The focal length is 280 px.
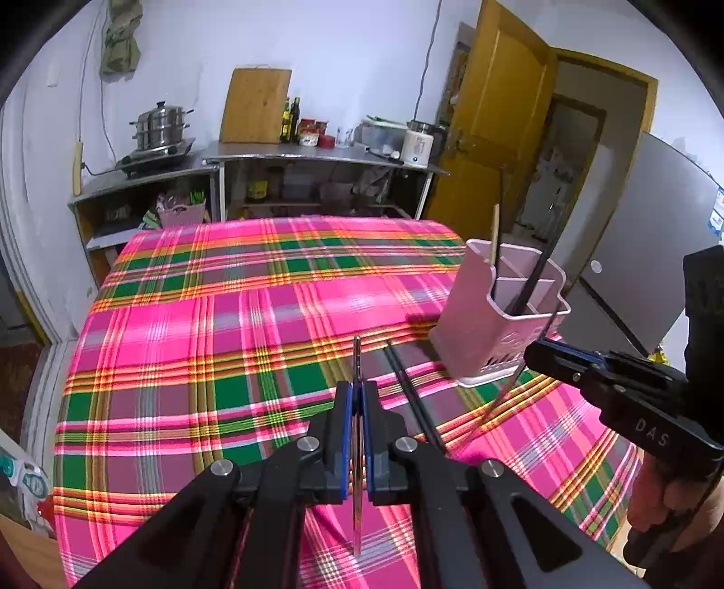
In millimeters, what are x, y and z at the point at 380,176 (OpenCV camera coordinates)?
(129, -838, 1513)

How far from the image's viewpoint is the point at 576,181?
258.7 centimetres

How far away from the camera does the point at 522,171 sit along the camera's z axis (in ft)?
5.153

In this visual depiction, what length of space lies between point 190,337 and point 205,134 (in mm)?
1428

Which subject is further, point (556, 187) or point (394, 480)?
point (556, 187)

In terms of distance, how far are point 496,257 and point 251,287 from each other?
309 millimetres

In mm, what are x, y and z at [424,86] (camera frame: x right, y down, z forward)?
(414, -1455, 1274)

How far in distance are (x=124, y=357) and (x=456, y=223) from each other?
1.838 meters

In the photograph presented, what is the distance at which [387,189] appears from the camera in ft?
5.297

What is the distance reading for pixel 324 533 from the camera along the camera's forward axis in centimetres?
17.1

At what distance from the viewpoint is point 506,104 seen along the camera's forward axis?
1.140 meters

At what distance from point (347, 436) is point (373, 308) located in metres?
0.299

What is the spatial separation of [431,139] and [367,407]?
4.642 feet

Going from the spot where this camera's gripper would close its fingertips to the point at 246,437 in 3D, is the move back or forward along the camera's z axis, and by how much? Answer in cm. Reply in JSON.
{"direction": "forward", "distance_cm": 8.9}

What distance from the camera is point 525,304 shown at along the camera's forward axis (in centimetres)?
28.1

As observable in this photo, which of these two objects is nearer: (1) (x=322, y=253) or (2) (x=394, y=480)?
(2) (x=394, y=480)

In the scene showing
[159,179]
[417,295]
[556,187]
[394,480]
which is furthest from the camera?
[556,187]

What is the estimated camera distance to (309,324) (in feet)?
1.097

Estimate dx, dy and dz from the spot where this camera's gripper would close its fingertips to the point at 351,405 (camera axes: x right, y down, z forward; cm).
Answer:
(-0.3, -0.1, -2.9)

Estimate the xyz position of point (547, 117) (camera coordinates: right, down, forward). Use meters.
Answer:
(2.265, -2.402, 2.091)

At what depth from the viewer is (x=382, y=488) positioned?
0.065m

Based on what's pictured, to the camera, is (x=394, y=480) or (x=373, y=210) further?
(x=373, y=210)

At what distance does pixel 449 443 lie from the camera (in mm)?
250

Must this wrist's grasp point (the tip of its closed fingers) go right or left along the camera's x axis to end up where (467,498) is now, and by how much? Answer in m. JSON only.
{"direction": "right", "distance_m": 0.030}

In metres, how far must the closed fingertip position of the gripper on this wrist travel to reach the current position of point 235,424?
0.161

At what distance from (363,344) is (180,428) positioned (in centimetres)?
22.3

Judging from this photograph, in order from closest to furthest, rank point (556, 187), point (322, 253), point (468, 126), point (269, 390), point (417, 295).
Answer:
point (269, 390) → point (417, 295) → point (322, 253) → point (468, 126) → point (556, 187)
